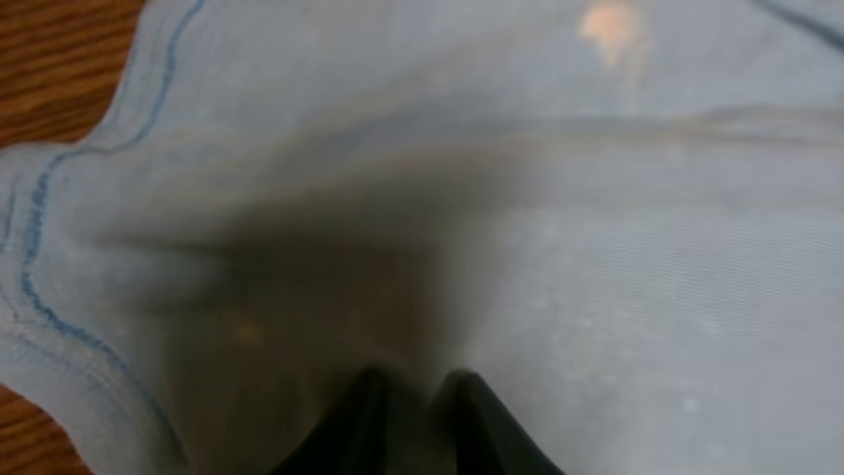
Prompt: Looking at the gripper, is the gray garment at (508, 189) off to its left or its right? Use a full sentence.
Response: Measured against the claw, the gray garment at (508, 189) lies right.

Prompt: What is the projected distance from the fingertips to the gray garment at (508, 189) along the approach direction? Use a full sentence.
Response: For the fingertips to be even with the gray garment at (508, 189), the arm must advance 0.9in.

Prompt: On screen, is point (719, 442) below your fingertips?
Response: Yes.

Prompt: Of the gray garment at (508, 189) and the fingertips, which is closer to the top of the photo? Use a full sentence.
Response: The gray garment at (508, 189) is nearer the top of the photo than the fingertips.

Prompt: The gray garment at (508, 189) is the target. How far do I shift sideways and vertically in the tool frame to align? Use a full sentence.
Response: The alignment correction needed for the gray garment at (508, 189) in the end effector's frame is 0.8in to the right and 1.5in up.

